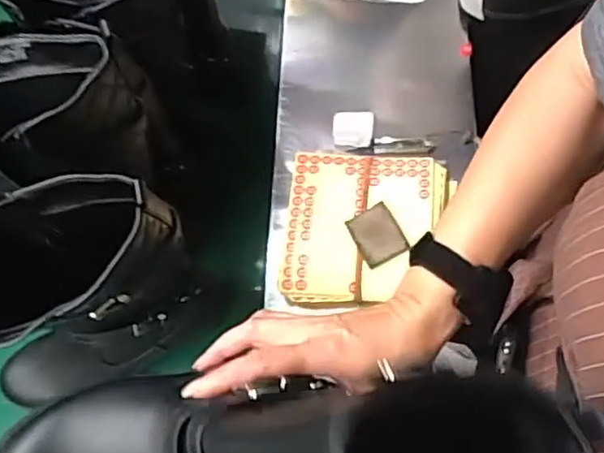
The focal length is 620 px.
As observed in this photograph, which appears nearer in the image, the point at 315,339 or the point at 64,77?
the point at 315,339

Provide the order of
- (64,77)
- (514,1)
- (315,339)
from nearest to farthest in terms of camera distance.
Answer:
(315,339) < (64,77) < (514,1)

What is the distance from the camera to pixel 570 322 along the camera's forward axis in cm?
26.7

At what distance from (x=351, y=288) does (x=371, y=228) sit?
68mm

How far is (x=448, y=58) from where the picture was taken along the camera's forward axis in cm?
94.7

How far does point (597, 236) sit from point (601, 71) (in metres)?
0.155

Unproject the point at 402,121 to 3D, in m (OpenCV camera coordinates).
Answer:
(0.164, -0.167, 0.984)

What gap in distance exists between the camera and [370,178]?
2.325 feet

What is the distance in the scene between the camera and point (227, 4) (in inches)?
60.66

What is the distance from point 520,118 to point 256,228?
0.613 meters

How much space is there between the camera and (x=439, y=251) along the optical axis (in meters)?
0.417

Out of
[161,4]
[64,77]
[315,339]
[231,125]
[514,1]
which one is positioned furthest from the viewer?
[231,125]

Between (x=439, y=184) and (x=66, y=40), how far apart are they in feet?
1.330

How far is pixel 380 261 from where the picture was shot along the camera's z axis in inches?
25.88

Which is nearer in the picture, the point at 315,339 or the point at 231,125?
the point at 315,339

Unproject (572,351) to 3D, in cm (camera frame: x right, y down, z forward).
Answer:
(12.1, 5.6, 26.4)

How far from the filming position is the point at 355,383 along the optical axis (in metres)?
0.393

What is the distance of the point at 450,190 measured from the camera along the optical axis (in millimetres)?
710

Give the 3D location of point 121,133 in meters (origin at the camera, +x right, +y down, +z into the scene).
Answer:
(-0.142, -0.075, 0.526)

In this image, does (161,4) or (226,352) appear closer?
(226,352)

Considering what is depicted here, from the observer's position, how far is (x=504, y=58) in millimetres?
783

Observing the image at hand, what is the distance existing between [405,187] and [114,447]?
0.425 m

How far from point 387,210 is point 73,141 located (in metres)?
0.317
